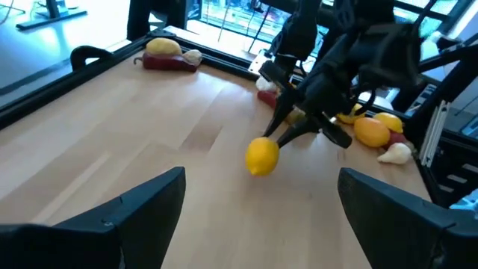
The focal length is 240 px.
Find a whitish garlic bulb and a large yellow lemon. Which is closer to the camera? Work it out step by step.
Whitish garlic bulb: at (397, 155), depth ≈ 49.0 cm
Large yellow lemon: at (392, 122), depth ≈ 54.6 cm
Comparison: 49.0 < 54.6
Answer: whitish garlic bulb
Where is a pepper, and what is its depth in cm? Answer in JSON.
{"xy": [173, 63], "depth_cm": 56.9}
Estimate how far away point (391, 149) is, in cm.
50.0
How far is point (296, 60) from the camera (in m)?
0.588
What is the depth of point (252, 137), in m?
0.470
